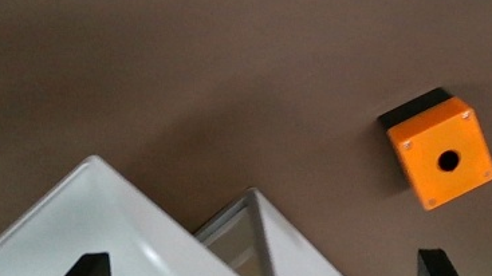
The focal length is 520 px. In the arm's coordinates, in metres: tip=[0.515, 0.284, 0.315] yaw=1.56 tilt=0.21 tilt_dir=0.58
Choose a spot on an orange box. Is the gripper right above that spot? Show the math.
Orange box: at (440, 148)
Where the gripper would land: (241, 37)
Error right in the picture ≈ 0.169 m
Error up in the picture ≈ -0.092 m
Picture right, in the arm's axes = (cos(yaw), sin(yaw)) = (cos(1.56), sin(1.56)) = (0.011, 1.000)
Picture up, in the arm's axes = (-sin(yaw), cos(yaw)) = (-1.000, 0.011)
Move = error right × picture right + error up × picture up = 0.169 × (0.011, 1.000) + (-0.092) × (-1.000, 0.011) = (0.094, 0.168) m
New position = tip + move = (0.515, 0.284) + (0.094, 0.168) = (0.609, 0.452) m
Length of the move = √(0.094² + 0.168²) = 0.193 m
Lined up (within 0.02 m)? 0.193 ≥ 0.02, so no
